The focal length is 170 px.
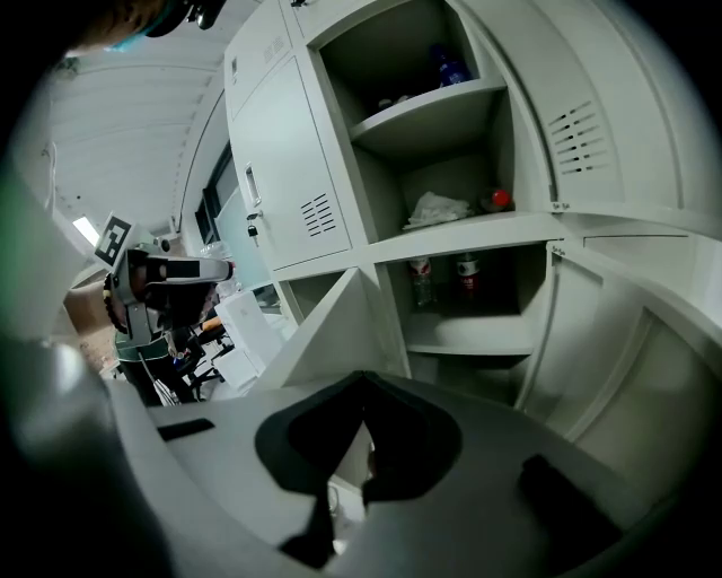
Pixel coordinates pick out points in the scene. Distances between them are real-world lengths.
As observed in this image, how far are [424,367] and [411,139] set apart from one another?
25.66 inches

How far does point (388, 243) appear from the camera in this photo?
24.3 cm

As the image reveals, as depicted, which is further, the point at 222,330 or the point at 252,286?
the point at 252,286

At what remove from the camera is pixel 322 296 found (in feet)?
1.813

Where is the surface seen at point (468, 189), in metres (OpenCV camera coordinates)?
(0.346, -0.318, 0.453)

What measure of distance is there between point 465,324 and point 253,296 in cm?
152.5

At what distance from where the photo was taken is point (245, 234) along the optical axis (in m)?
1.861

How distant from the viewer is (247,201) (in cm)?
36.6

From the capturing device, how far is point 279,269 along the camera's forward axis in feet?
1.337

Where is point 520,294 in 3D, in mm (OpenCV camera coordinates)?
(380, 15, 321)

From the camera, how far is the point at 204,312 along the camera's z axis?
0.186 metres

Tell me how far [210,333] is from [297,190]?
253.5 cm

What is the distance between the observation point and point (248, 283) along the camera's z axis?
2.350 meters

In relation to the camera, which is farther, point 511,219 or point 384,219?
point 384,219

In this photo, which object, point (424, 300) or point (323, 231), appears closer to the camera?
point (323, 231)

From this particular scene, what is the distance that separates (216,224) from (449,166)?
10.734 ft

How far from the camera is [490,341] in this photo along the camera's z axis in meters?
0.302
